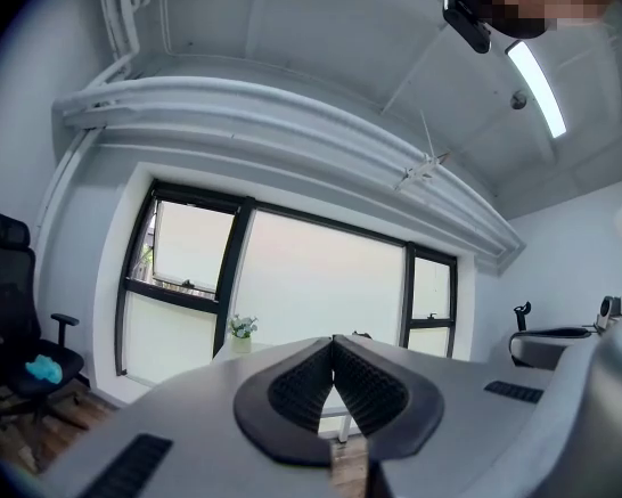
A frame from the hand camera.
### Please report the distance between the lens and the spot at pixel x=300, y=172. A rough figure will do.
About 1.3 metres

### The spot at pixel x=472, y=182 farther than the spot at pixel x=209, y=246 by? A rough figure will do.
About 0.5 metres

### How far is the spot at pixel x=410, y=285 from where the picture was taken? A rough figure will do.
About 1.6 metres

### What is the distance between the spot at pixel x=209, y=246 and the spot at pixel x=472, y=182, measured point to point? A rough figure will do.
About 3.4 metres

### Taking the spot at pixel x=344, y=164 as the closer one, how much farther is the spot at pixel x=343, y=106? A rough figure will do.
About 0.3 metres

